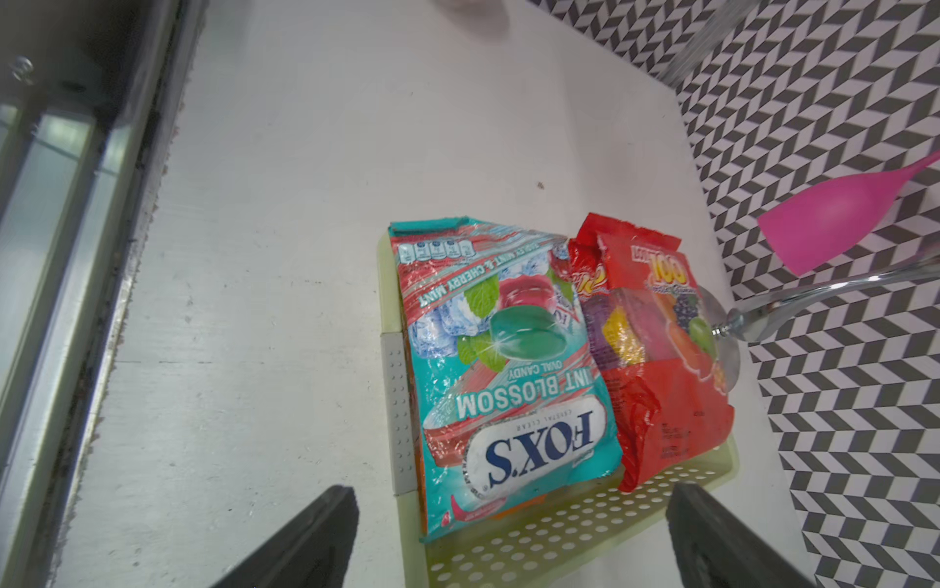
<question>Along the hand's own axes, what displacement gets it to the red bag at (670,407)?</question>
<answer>4.9 inches right, 2.8 inches down and 4.5 inches forward</answer>
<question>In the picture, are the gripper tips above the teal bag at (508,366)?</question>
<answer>no</answer>
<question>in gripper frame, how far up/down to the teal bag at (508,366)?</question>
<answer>1.0 inches down</answer>
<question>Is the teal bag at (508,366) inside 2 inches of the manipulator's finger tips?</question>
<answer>no</answer>
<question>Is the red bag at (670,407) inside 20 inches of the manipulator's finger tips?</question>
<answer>yes</answer>
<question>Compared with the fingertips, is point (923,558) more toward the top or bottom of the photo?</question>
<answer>bottom</answer>
